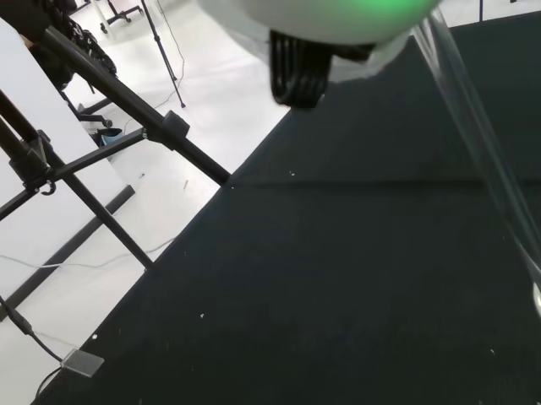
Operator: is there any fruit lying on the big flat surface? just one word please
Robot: no
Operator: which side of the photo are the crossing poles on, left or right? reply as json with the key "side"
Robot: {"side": "left"}
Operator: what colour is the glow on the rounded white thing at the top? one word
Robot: green
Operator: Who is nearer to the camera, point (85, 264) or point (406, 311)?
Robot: point (406, 311)
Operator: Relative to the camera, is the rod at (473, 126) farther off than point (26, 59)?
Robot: no
